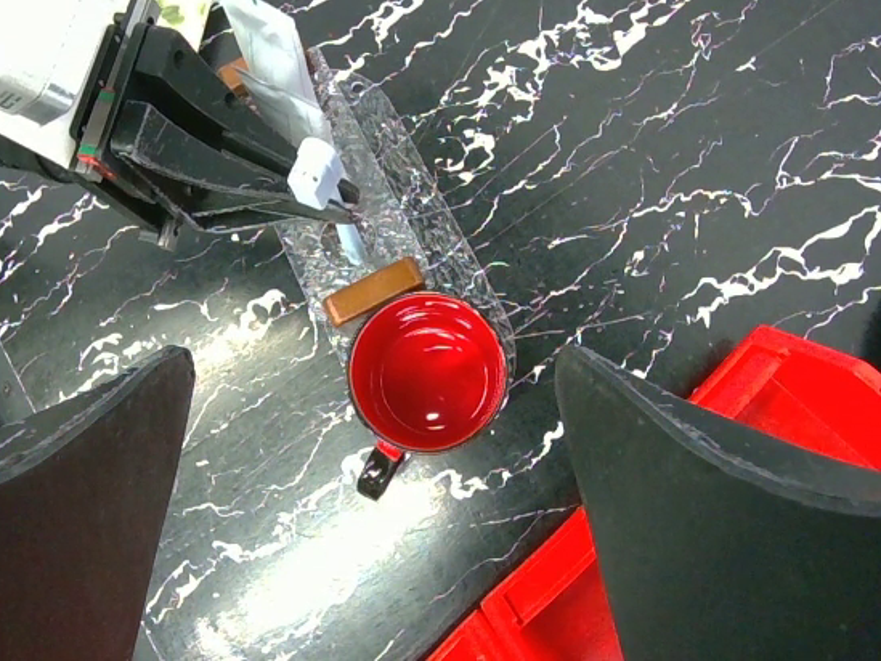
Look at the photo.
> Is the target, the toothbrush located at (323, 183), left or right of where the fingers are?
left
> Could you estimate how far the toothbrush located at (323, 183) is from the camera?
~26.5 cm
